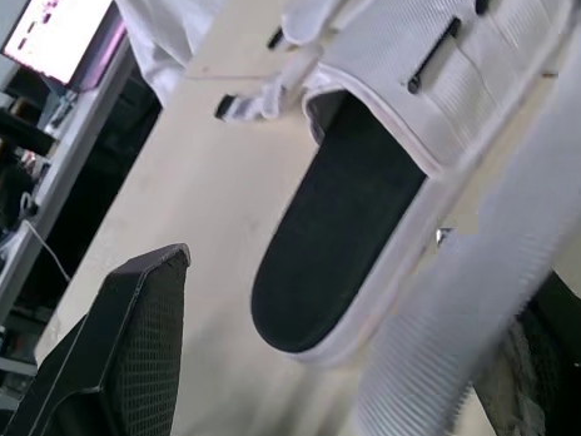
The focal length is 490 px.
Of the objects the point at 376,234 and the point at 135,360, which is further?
the point at 376,234

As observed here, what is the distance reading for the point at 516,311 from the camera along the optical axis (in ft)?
0.238

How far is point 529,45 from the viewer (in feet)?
0.667

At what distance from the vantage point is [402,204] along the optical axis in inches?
8.62

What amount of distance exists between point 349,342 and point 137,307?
0.171m

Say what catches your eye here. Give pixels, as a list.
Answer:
- strap (503, 226)

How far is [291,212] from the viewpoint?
27.8cm

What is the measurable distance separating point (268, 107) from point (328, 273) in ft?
0.563

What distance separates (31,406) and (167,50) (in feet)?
3.011

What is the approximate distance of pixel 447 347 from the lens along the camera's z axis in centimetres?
7.3

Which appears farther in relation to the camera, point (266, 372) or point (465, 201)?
point (266, 372)

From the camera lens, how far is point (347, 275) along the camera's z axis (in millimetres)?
231

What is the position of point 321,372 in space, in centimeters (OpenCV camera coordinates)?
(1.5, 7.8, 25.0)

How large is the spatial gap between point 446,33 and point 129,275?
18.6 centimetres

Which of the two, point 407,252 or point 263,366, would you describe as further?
point 263,366

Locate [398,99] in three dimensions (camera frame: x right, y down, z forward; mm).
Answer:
(46, -51, 213)

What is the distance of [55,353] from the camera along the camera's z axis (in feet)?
0.219

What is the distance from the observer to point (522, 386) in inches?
2.84
